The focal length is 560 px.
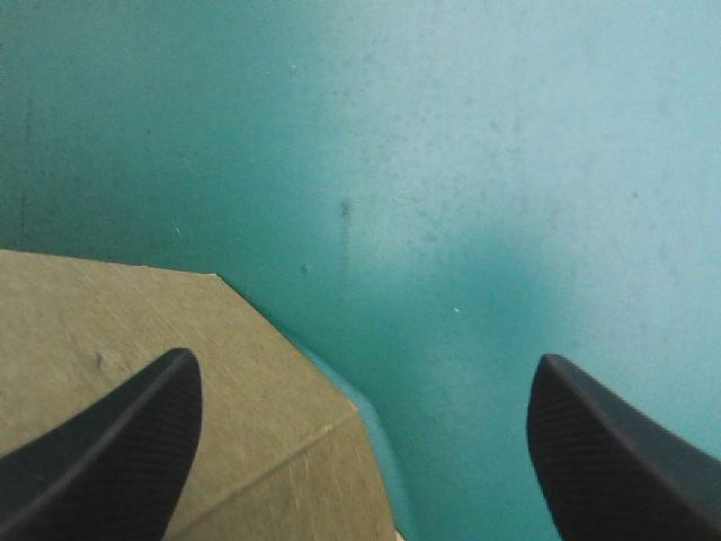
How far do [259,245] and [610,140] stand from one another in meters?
0.176

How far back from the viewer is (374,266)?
27.6 centimetres

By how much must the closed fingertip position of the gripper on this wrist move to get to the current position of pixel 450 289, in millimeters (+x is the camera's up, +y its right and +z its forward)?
(11, 42, 145)

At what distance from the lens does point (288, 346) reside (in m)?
0.270

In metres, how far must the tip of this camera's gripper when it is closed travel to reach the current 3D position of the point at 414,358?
0.154

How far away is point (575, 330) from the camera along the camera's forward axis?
0.837 feet

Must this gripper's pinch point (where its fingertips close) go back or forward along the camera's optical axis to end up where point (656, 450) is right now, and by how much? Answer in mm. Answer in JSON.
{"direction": "back", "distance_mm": 40}

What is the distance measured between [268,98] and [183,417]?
20.9cm

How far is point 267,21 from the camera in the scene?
288mm

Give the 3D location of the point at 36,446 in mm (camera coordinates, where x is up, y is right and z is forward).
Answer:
(-29, -46, 80)

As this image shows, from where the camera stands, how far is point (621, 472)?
0.277ft

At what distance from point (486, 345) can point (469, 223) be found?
0.191ft

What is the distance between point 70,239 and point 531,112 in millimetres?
256

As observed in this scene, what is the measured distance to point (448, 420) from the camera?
26.9 cm

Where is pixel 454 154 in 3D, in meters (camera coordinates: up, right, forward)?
(0.043, 0.046, 0.266)

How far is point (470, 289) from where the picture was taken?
265mm

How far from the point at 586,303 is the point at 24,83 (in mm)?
325

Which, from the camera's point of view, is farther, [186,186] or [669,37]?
[186,186]

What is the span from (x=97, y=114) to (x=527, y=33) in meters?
0.231

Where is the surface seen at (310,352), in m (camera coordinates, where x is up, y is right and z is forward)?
(-0.055, -0.025, 0.286)

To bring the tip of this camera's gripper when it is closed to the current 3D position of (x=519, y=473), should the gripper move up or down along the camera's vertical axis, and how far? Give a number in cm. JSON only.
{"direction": "down", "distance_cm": 7.5}

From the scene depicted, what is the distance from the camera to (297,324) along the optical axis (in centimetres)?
28.7

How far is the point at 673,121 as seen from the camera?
9.63 inches

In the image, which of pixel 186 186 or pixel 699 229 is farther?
pixel 186 186
